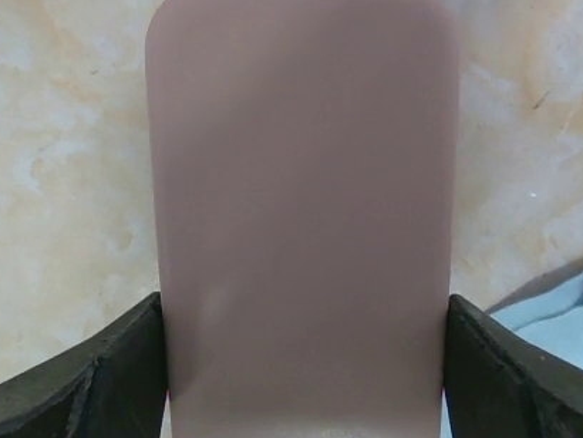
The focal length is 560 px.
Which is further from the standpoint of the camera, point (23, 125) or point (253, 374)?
point (23, 125)

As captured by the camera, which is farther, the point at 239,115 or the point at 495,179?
the point at 495,179

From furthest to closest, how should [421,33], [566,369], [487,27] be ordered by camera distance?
[487,27] > [421,33] > [566,369]

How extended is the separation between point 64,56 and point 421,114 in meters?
0.103

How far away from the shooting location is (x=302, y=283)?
0.124m

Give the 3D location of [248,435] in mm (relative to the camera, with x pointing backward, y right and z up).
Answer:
(-130, -10, -52)

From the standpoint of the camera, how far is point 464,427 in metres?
0.120

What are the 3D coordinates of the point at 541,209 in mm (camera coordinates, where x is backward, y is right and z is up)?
(-167, 76, 3)

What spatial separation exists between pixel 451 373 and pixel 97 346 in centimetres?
8.1

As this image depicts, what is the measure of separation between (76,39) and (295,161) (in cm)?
8.1

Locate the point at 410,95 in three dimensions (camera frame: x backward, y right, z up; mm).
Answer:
(-116, 25, 26)

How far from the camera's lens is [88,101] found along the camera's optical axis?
16.0cm

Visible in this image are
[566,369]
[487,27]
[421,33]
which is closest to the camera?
[566,369]

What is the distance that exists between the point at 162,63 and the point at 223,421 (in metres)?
0.082

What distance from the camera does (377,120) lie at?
0.384 feet

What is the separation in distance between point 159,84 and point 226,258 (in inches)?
1.55

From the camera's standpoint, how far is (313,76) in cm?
11.5

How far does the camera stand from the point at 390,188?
0.394ft

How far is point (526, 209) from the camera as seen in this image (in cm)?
16.7

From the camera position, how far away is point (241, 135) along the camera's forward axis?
0.388ft

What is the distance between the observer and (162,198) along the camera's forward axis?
122 mm

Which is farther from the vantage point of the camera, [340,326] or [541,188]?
[541,188]

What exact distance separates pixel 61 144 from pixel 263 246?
7.7cm
